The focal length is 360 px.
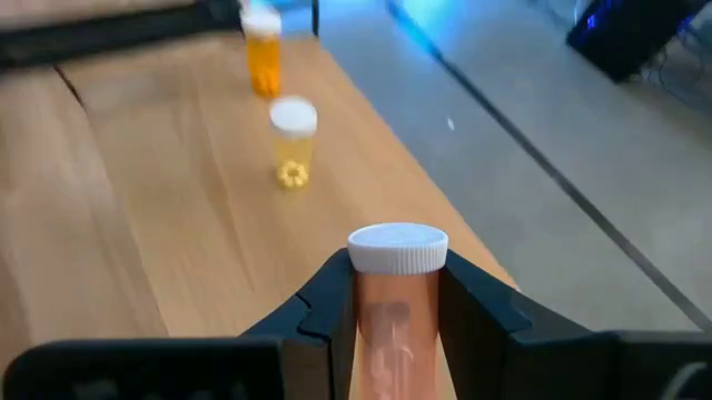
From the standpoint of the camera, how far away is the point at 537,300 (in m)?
1.352

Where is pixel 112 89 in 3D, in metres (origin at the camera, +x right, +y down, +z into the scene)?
(-0.187, -0.083, 0.267)

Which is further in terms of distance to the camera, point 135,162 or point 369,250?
point 135,162

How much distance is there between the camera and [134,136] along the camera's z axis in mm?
249

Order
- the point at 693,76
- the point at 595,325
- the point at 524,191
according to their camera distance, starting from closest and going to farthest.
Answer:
the point at 595,325
the point at 524,191
the point at 693,76

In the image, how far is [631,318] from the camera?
4.496ft

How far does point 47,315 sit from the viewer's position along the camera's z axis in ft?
1.021

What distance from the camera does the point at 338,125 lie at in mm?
287

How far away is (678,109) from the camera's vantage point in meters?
2.166

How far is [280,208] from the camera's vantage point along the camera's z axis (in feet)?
0.789

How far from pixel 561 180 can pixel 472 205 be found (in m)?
0.507

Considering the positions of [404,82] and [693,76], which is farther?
[693,76]

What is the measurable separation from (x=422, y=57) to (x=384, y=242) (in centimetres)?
213.6

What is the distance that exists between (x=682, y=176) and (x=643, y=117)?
16.43 inches

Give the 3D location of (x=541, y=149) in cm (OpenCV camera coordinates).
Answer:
(88.1, -25.7, 178.5)

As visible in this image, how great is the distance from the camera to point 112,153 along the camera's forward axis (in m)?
0.239

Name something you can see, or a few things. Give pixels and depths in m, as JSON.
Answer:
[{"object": "yellow bottle", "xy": [292, 141], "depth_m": 0.203}, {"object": "white cap", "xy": [397, 249], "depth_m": 0.085}, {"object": "pink bottle", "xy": [396, 317], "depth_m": 0.088}, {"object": "orange bottle", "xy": [264, 55], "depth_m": 0.260}]

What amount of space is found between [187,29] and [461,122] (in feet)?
4.885
